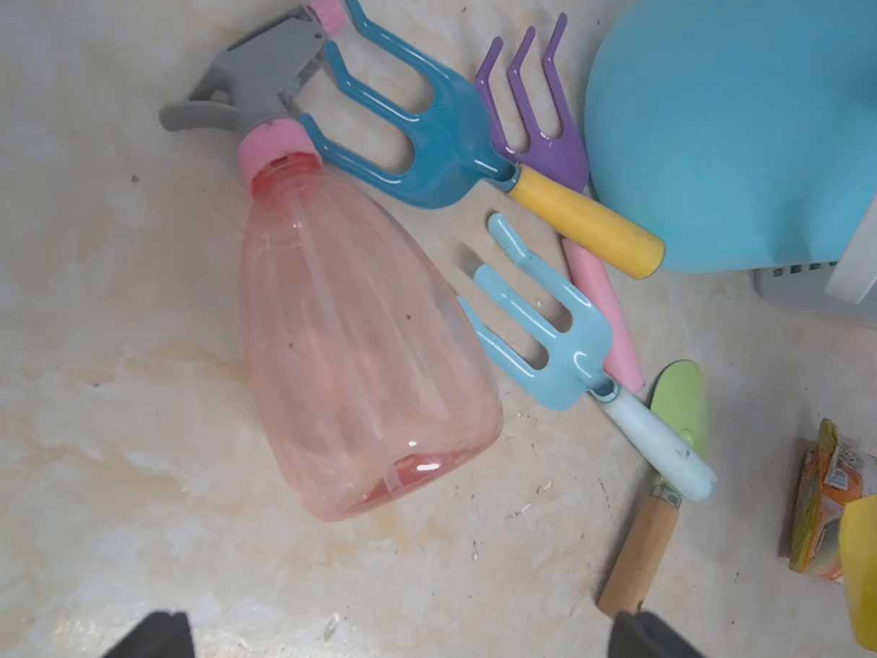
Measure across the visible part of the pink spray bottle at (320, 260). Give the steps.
Actual size ≈ 17.2 cm
Edge pixels: (232, 46), (415, 488)
Size in pixels = √((415 − 232)² + (488 − 46)²) = 478 px
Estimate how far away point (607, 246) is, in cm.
26.7
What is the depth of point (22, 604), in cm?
16.8
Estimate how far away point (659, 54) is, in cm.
24.7
